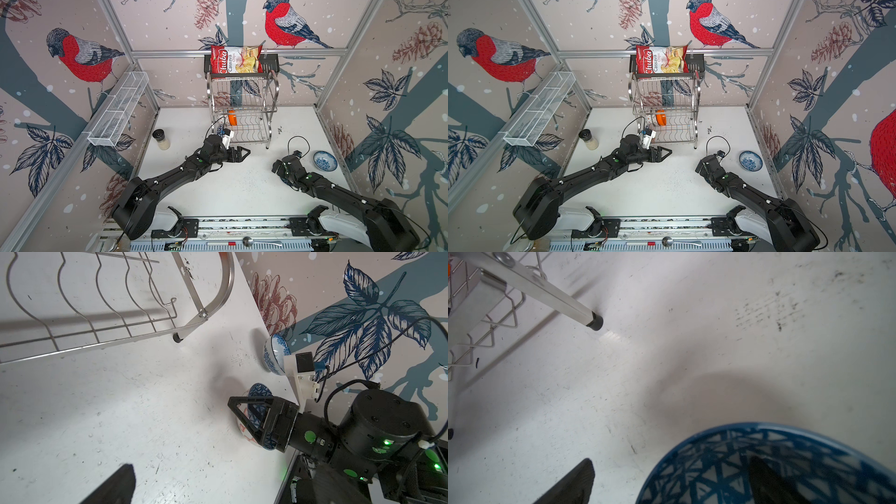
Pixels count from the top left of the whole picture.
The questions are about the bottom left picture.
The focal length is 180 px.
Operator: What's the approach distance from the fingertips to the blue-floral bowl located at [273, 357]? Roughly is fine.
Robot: About 0.37 meters.
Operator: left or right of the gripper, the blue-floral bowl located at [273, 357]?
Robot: Right.
